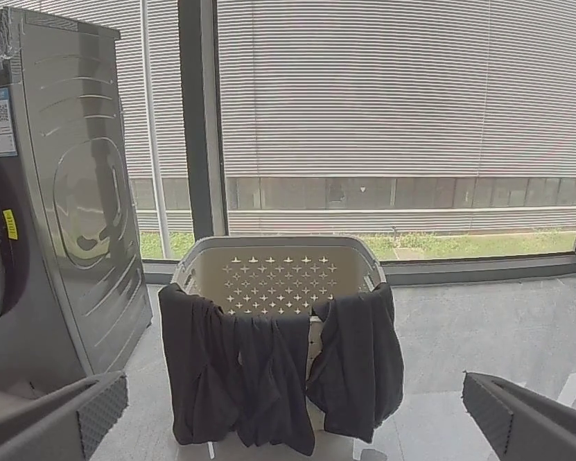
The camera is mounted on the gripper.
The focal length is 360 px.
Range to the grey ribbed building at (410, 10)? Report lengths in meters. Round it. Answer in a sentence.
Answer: The grey ribbed building at (410, 10) is at a depth of 0.94 m.
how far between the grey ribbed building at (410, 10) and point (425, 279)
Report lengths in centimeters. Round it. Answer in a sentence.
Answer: In the real scene, the grey ribbed building at (410, 10) and point (425, 279) are separated by 90 cm, point to point.
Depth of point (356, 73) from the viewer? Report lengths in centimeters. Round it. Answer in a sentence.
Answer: Relative to the camera, point (356, 73) sits at a depth of 103 cm.
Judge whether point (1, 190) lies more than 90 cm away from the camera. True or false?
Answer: false
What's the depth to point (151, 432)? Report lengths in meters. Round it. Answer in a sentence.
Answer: The estimated depth of point (151, 432) from the camera is 0.70 m.
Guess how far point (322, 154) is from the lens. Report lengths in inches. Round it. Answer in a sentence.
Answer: The distance from the camera to point (322, 154) is 45 in.
